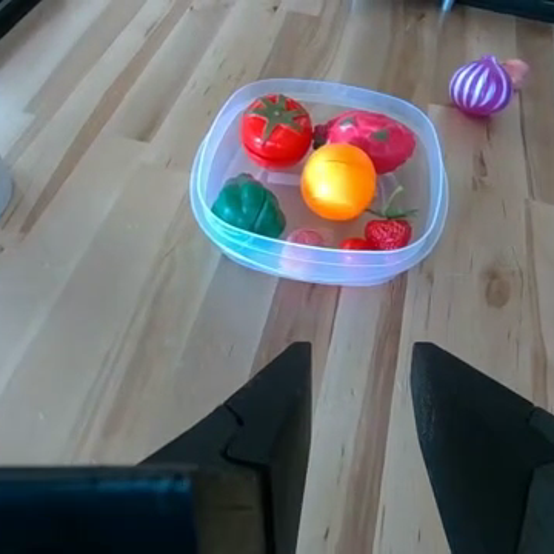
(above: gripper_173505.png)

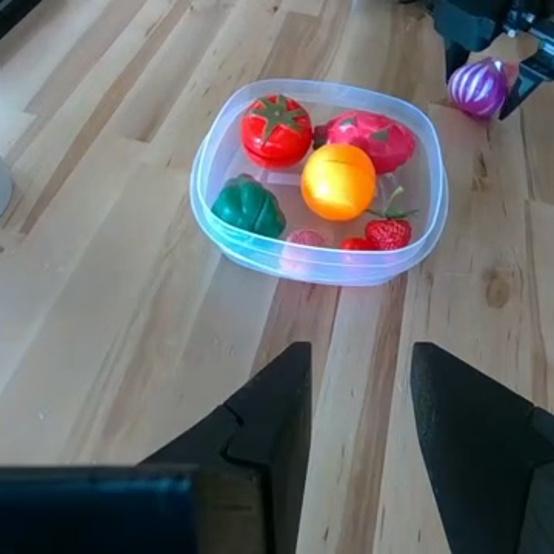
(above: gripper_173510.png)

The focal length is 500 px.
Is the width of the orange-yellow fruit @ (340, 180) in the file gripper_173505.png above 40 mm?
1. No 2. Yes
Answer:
2
